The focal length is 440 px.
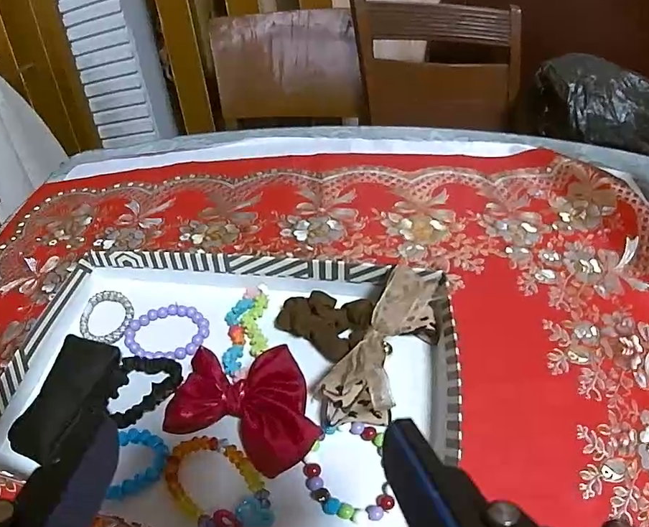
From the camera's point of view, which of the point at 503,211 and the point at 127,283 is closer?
the point at 127,283

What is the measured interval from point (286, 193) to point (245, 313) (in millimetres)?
195

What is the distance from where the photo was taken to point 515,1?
85.9 cm

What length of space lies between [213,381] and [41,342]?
16.6 centimetres

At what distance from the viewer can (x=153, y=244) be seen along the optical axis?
0.443 metres

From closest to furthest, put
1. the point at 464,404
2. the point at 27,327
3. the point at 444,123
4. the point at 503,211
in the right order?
the point at 464,404 < the point at 27,327 < the point at 503,211 < the point at 444,123

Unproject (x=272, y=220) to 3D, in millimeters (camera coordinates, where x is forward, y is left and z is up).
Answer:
(465, 55, 46)

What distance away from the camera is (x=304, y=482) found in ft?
0.817

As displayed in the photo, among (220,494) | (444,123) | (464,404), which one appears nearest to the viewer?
(220,494)

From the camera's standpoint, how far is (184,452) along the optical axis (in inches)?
10.25

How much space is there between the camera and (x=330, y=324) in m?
0.325

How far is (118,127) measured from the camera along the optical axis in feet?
3.687

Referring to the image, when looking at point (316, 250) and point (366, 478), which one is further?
point (316, 250)

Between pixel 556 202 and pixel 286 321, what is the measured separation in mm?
370

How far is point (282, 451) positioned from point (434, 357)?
5.42 inches

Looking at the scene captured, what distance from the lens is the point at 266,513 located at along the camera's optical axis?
23.1 centimetres

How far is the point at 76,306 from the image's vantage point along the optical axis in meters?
0.360

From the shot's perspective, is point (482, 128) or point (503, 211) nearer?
point (503, 211)

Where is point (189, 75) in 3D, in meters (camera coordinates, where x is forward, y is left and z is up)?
(1.038, 0.332, 0.499)

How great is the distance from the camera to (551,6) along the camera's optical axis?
82.3 cm

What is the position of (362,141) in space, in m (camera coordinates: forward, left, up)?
(0.607, -0.057, 0.173)

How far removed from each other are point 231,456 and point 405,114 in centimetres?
85.2

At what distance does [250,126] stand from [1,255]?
73.5 cm
